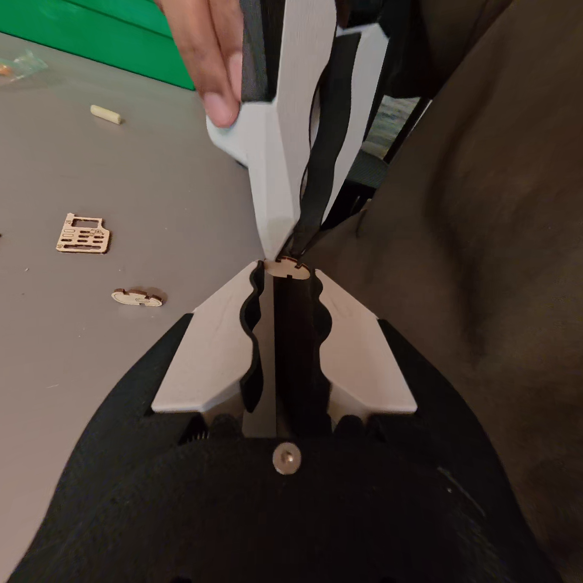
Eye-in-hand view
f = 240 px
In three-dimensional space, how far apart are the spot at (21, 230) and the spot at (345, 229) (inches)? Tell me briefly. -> Around 10.5 inches.
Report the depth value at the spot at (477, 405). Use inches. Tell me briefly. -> 5.0 inches.
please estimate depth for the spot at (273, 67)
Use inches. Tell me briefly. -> Its depth is about 2.9 inches.
